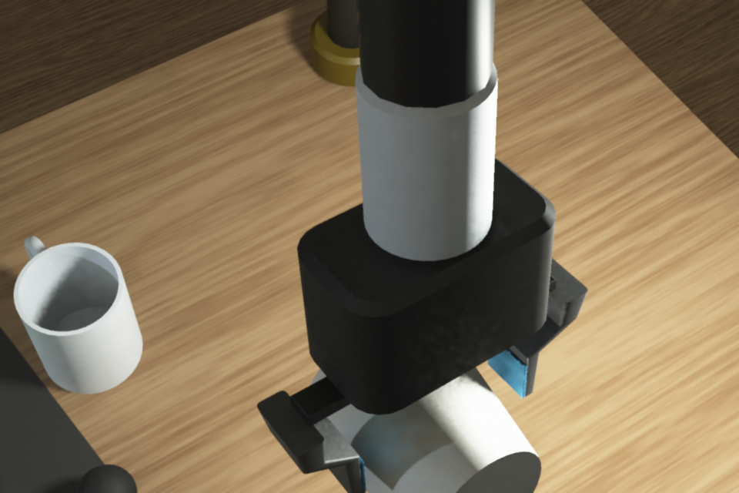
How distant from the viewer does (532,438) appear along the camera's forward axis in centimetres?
81.5

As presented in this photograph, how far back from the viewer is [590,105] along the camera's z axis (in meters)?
0.981

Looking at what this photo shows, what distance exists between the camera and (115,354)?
802 millimetres

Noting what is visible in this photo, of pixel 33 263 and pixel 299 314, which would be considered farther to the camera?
pixel 299 314

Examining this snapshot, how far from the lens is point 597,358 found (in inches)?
33.48

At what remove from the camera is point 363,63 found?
1.145 feet

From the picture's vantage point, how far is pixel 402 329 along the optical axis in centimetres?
38.7

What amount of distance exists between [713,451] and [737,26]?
1612 millimetres

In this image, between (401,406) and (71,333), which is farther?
(71,333)

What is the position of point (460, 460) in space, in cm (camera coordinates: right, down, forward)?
(3.5, 8.3, 45.0)

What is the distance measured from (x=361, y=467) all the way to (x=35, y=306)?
1.414 ft

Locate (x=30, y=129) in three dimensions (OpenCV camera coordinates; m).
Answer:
(-0.280, -0.097, 0.957)

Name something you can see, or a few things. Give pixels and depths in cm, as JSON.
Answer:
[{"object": "mug", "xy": [74, 303], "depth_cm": 85.2}]

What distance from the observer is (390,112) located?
1.142ft

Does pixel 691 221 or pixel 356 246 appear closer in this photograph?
pixel 356 246

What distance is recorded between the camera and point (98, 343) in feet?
2.550

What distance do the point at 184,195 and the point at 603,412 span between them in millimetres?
365

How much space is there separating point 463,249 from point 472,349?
0.049 meters
